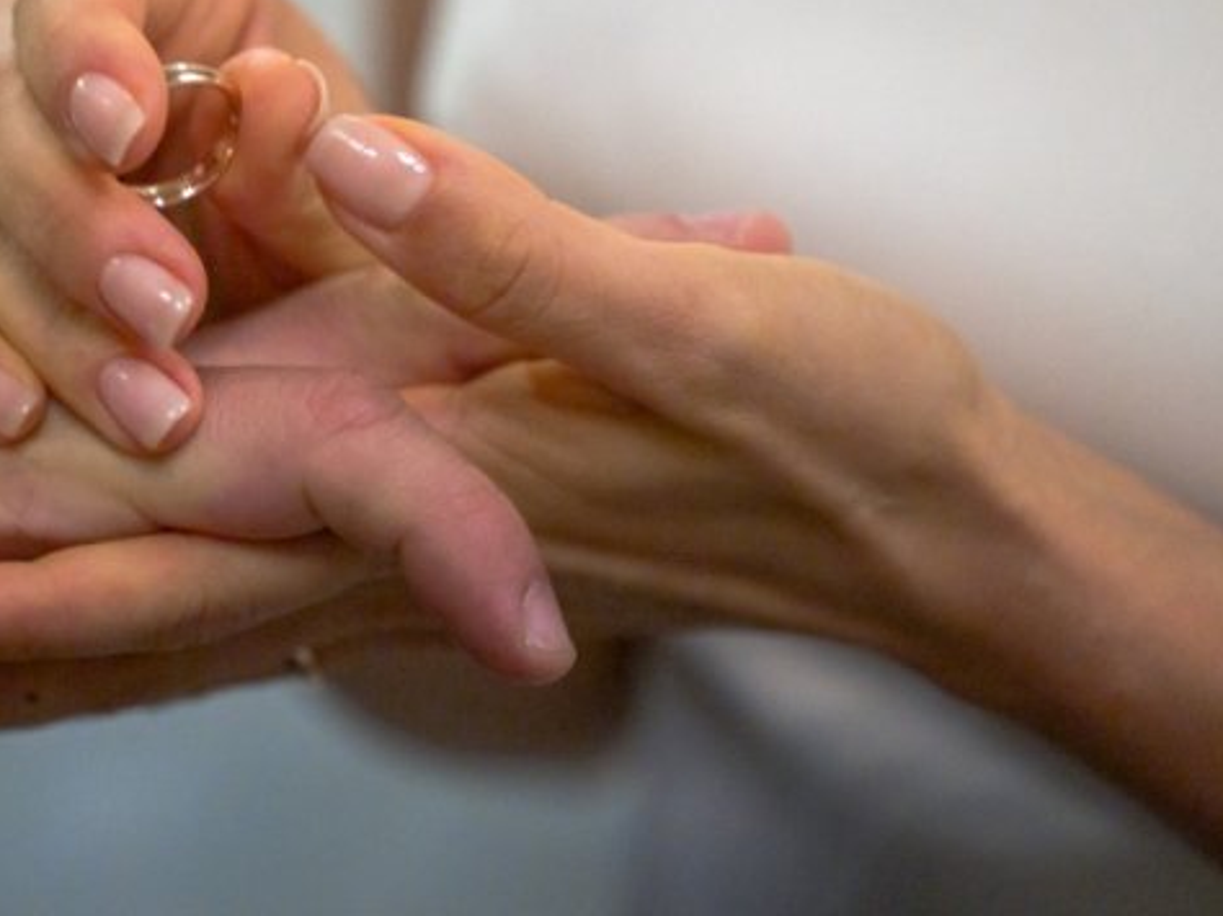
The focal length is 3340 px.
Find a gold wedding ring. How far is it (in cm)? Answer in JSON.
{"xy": [205, 153], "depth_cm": 51.6}
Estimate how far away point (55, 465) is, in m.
0.500
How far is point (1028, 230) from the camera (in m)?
0.535
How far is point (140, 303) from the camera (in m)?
0.479
